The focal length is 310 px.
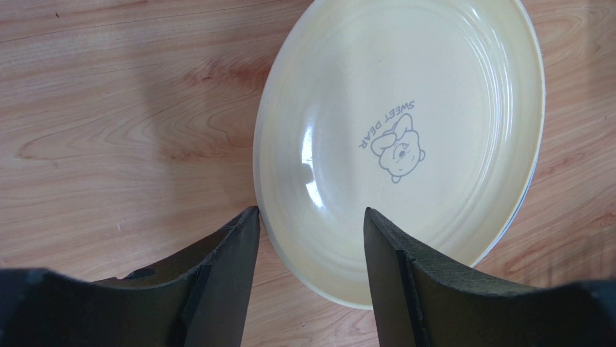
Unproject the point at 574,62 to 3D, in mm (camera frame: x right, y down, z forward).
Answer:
(217, -90, 251)

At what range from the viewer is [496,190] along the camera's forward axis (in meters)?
0.231

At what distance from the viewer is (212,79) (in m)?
0.168

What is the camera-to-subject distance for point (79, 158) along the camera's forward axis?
0.515 feet

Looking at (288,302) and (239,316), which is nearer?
(239,316)

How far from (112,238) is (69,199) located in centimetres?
2.9

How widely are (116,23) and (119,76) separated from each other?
0.079 feet

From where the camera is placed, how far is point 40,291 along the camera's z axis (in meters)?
0.034

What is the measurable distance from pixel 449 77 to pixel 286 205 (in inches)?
5.40

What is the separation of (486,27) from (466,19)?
0.016 m

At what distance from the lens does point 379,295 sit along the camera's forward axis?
11.3cm

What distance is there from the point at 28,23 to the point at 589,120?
39.6cm

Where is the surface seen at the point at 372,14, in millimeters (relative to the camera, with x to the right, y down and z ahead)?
(37, -91, 179)

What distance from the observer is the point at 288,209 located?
7.09 inches

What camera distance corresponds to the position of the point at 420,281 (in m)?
0.071

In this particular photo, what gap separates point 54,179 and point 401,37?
0.204 m

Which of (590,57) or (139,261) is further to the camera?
(590,57)

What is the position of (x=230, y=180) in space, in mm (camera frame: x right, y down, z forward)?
(-45, 4, 183)

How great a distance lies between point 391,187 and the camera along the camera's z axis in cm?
21.3

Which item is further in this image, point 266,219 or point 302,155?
point 302,155

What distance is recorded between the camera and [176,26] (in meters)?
0.158

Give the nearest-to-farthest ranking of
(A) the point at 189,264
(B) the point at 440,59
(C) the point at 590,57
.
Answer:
(A) the point at 189,264, (B) the point at 440,59, (C) the point at 590,57

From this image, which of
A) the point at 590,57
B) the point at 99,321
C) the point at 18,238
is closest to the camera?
the point at 99,321
